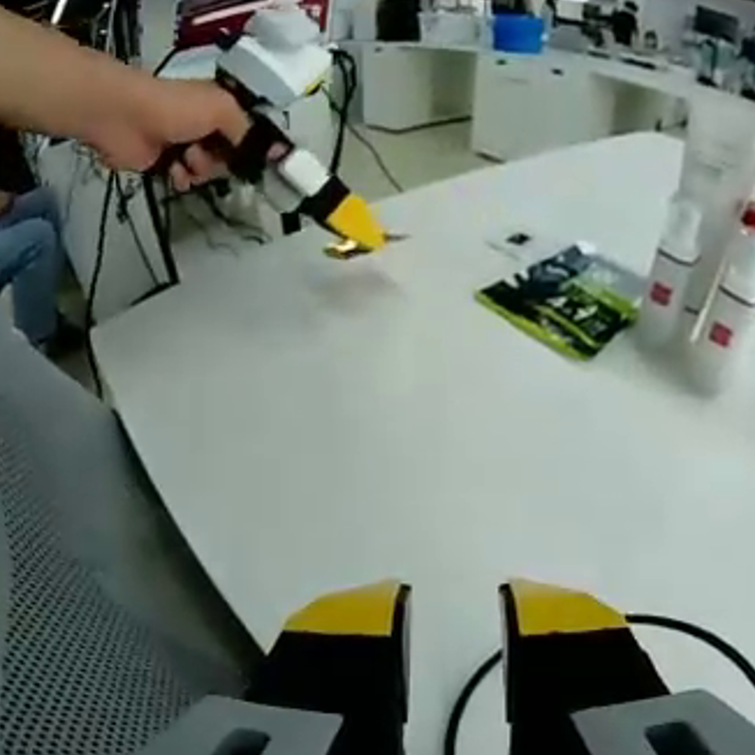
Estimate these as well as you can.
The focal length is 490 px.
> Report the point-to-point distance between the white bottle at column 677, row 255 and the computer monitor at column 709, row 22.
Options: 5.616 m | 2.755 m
5.616 m
